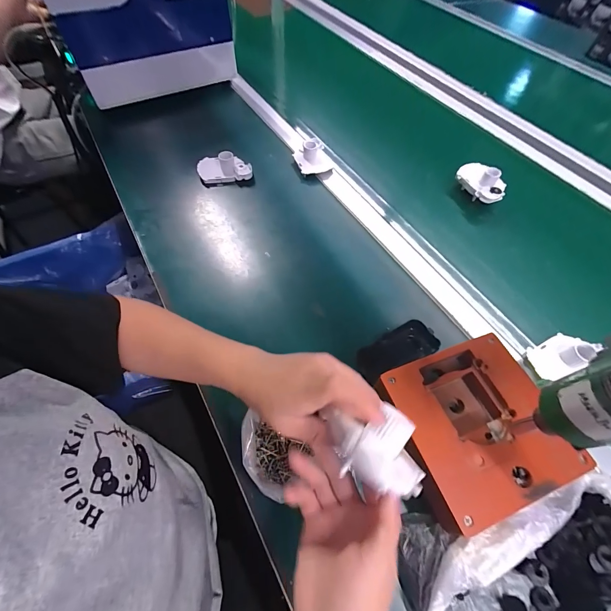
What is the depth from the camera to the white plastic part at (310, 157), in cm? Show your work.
Opposite edges: (304, 141), (326, 172)
True size across the view ≈ 7.7 cm
Size in the image = √((326 − 304)² + (172 − 141)²) = 38 px
Focal length ≈ 310 px
Distance from the camera = focal length × true size ÷ size in the image = 310 × 7.7 ÷ 38 = 62.8 cm
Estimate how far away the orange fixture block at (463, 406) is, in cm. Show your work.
Opposite edges: (439, 351), (523, 507)
True size across the view ≈ 19.0 cm
Size in the image = √((523 − 439)² + (507 − 351)²) = 177 px
Distance from the camera = focal length × true size ÷ size in the image = 310 × 19.0 ÷ 177 = 33.3 cm
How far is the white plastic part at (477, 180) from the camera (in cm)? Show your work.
Opposite edges: (458, 183), (505, 183)
True size across the view ≈ 8.6 cm
Size in the image = 505 − 458 = 47 px
Distance from the camera = focal length × true size ÷ size in the image = 310 × 8.6 ÷ 47 = 56.7 cm
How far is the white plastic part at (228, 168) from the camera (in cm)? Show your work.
Opposite edges: (197, 172), (251, 166)
True size across the view ≈ 10.7 cm
Size in the image = √((251 − 197)² + (172 − 166)²) = 54 px
Distance from the camera = focal length × true size ÷ size in the image = 310 × 10.7 ÷ 54 = 61.4 cm
